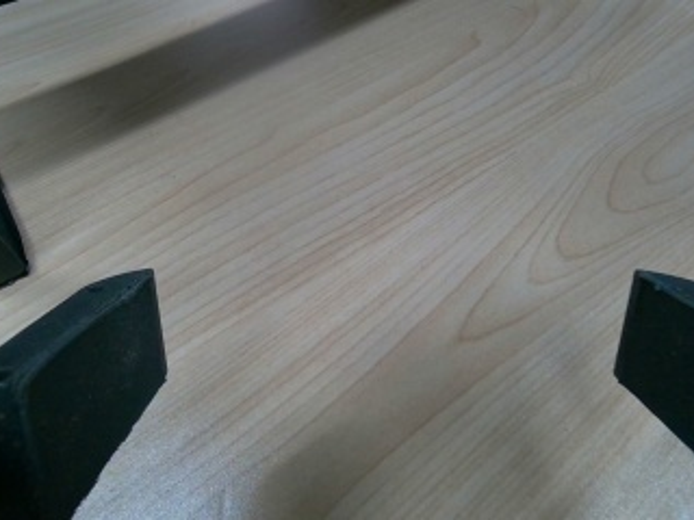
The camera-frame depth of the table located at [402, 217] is 18 cm.
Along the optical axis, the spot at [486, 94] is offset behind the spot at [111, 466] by 11 cm.
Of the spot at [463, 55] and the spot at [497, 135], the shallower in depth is the spot at [497, 135].
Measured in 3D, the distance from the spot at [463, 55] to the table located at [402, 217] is 14 cm.
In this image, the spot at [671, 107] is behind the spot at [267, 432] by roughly 8 cm.
